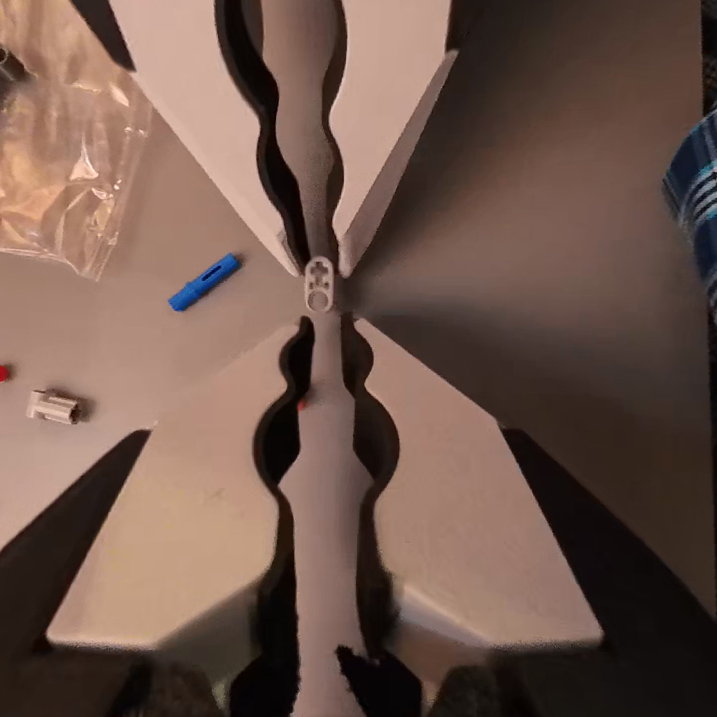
What's the distance to the small grey connector at 319,284 from the camera position?
The camera is 15.7 cm from the small grey connector at 319,284.

Please compare the grey table at 528,176 and pixel 156,590 and say which is nearer to the camera.
That's pixel 156,590.

Is pixel 249,601 at a shallower depth than the blue pin at 205,282?
yes

Give me the range from the camera to pixel 93,311.
It's 17.1 cm away.

